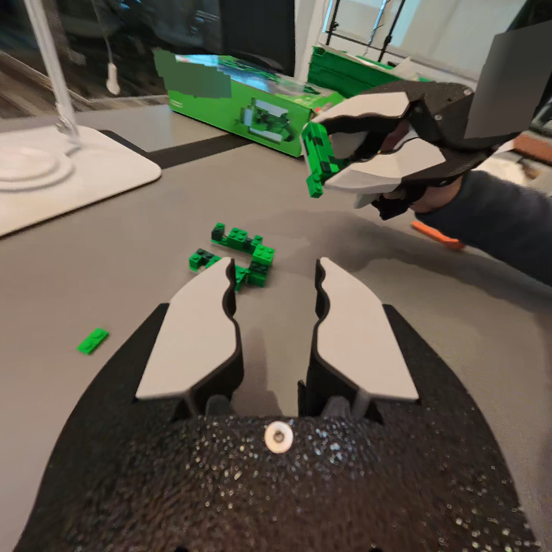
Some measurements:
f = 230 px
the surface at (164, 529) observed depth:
3.8cm
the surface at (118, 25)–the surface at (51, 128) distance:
272.9cm
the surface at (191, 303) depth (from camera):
9.2cm
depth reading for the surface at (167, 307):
9.0cm
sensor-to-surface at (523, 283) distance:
30.5cm
